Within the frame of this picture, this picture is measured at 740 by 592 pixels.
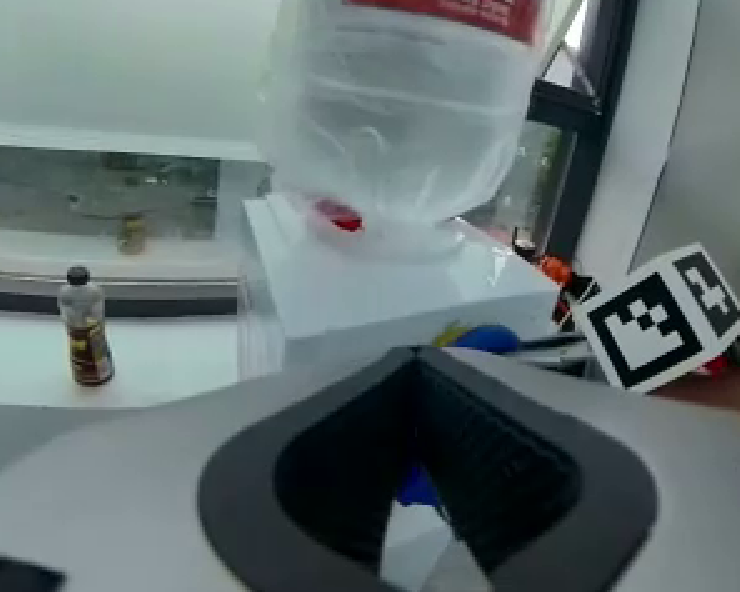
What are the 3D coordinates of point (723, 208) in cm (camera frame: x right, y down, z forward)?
(107.2, -18.4, 85.3)

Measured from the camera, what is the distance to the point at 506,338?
1.026 feet

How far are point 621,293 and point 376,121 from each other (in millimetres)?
209

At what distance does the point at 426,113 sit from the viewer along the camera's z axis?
263 mm

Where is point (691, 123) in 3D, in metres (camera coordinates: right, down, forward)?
(1.038, -0.481, 0.868)

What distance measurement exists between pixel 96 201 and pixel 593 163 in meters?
1.64

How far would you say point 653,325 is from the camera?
0.18m

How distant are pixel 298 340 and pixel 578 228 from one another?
1425 millimetres

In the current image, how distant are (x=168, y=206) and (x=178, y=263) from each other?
0.543 ft

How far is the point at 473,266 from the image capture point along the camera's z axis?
0.39 m

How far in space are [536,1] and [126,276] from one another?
1.08 m

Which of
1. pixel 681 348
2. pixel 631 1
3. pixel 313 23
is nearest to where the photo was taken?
pixel 681 348

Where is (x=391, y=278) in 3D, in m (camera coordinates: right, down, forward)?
(0.019, -0.015, 0.343)

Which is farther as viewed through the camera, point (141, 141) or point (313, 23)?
point (141, 141)

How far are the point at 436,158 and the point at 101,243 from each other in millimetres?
1029

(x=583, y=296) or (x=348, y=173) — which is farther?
(x=583, y=296)

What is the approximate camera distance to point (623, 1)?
34.78 inches

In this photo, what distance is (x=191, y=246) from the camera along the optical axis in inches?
40.81

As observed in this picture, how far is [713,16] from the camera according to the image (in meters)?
0.67

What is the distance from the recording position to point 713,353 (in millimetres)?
159

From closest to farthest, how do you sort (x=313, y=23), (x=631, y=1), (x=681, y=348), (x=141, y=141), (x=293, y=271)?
1. (x=681, y=348)
2. (x=313, y=23)
3. (x=293, y=271)
4. (x=141, y=141)
5. (x=631, y=1)

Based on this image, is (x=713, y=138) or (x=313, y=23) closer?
(x=313, y=23)

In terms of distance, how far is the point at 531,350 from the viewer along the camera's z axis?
300mm
